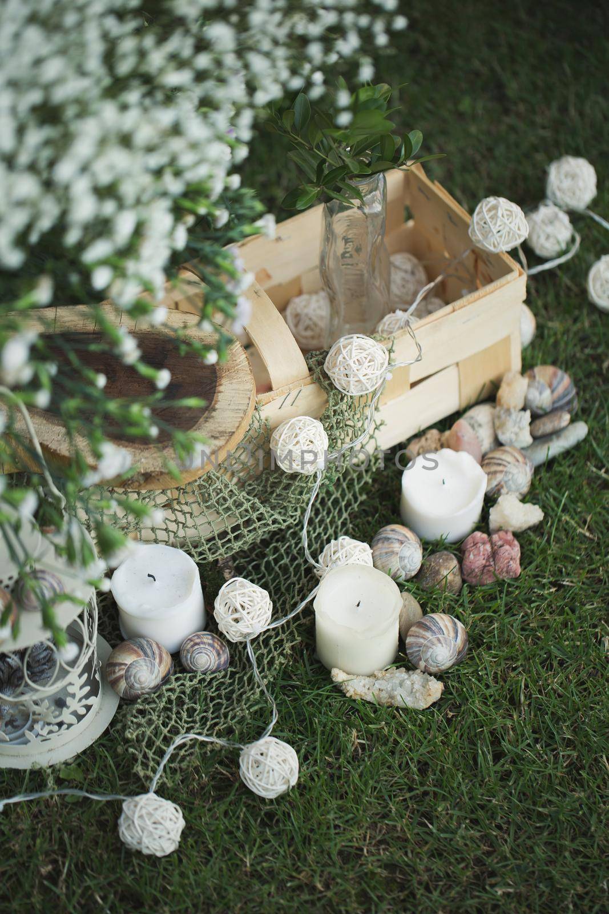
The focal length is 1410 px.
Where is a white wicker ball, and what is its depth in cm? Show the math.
Position in the image: (356, 365)
Edge pixels: (326, 370), (388, 359)
Span in pixels = sqrt((388 - 326)^2 + (370 - 359)^2) = 63 px
True span ≈ 5.1 cm
Depth = focal length * true span / span in pixels = 1410 * 5.1 / 63 = 114.1 cm
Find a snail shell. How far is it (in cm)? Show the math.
Position in the image: (138, 668)
Edge pixels: (109, 682), (168, 653)
Span in pixels = sqrt((168 - 109)^2 + (682 - 653)^2) = 66 px
True span ≈ 5.2 cm
Depth = focal length * true span / span in pixels = 1410 * 5.2 / 66 = 111.1 cm
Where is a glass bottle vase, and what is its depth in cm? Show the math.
Position in the image: (356, 260)
Edge pixels: (351, 333), (362, 179)
Span in pixels = sqrt((362 - 351)^2 + (333 - 179)^2) = 154 px
True span ≈ 13.5 cm
Depth = focal length * true span / span in pixels = 1410 * 13.5 / 154 = 123.6 cm
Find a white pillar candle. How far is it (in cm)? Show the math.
Position in the image: (159, 596)
Edge pixels: (140, 546), (179, 649)
Span in pixels = sqrt((179 - 140)^2 + (649 - 546)^2) = 110 px
True span ≈ 8.8 cm
Depth = focal length * true span / span in pixels = 1410 * 8.8 / 110 = 112.8 cm
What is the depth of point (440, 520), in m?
1.202
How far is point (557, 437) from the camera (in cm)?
128.2
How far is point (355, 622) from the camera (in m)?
1.102
